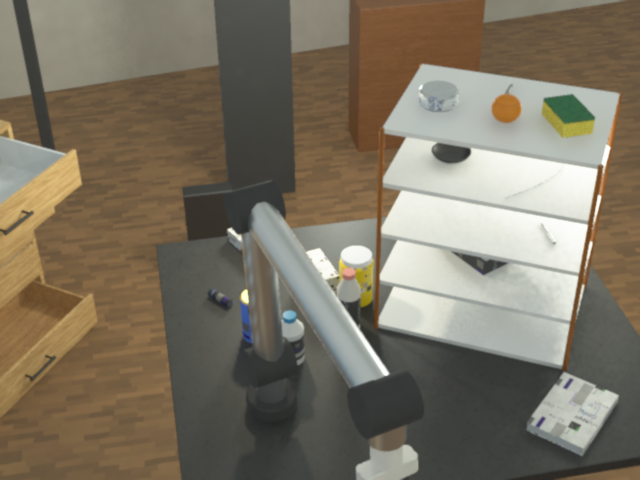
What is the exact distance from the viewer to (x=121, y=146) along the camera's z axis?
15.021ft

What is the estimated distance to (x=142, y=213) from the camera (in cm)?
414.1

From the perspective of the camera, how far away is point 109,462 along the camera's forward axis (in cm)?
306.1

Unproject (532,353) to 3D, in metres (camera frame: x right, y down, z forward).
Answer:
(0.487, 0.260, 2.308)

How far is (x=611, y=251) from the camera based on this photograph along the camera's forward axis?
3899 millimetres

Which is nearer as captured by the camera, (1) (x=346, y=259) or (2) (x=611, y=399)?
(2) (x=611, y=399)

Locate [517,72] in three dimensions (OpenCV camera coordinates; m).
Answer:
(1.006, -0.853, 5.135)

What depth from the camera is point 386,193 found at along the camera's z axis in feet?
13.922

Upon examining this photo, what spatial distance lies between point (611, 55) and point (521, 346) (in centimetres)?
336.6

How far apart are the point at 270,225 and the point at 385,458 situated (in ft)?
1.595

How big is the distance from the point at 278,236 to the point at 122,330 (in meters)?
1.864

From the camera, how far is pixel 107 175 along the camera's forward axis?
172.45 inches

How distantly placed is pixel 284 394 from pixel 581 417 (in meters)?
0.632

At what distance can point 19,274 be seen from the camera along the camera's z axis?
135.96 inches

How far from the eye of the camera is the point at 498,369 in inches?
89.86

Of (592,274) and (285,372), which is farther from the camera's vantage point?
(592,274)

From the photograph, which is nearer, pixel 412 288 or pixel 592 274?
pixel 412 288
